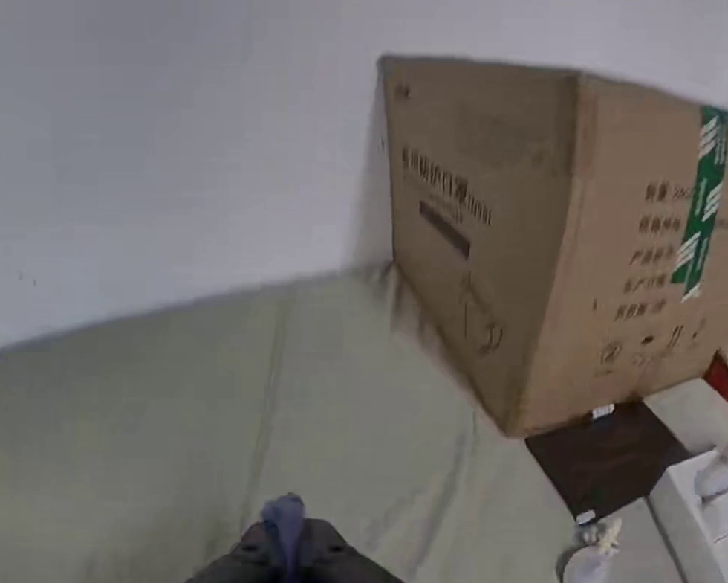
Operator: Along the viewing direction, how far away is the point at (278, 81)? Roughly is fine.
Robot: Somewhere near 818 mm.
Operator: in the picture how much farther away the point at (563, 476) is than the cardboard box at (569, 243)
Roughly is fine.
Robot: The gap is 91 mm.
